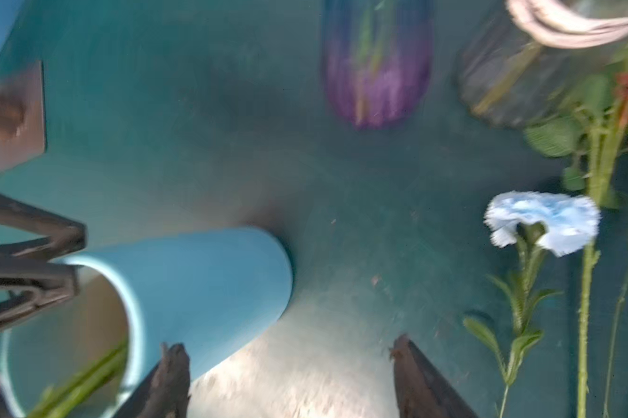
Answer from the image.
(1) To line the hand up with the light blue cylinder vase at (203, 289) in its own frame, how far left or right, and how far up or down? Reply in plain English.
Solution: In the gripper's own frame, pointing the fingers straight at the light blue cylinder vase at (203, 289) calls for a shift of 45 mm to the left and 37 mm down.
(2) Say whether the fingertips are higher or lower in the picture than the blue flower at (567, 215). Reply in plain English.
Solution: In the picture, the fingertips appear lower than the blue flower at (567, 215).
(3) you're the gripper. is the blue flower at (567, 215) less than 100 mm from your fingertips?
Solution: no
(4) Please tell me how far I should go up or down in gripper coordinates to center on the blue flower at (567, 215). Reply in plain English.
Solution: The TCP, moving up or down in the gripper's frame to center on the blue flower at (567, 215), needs to go 38 mm down.
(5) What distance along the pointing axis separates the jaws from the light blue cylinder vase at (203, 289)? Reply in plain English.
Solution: The light blue cylinder vase at (203, 289): 70 mm.
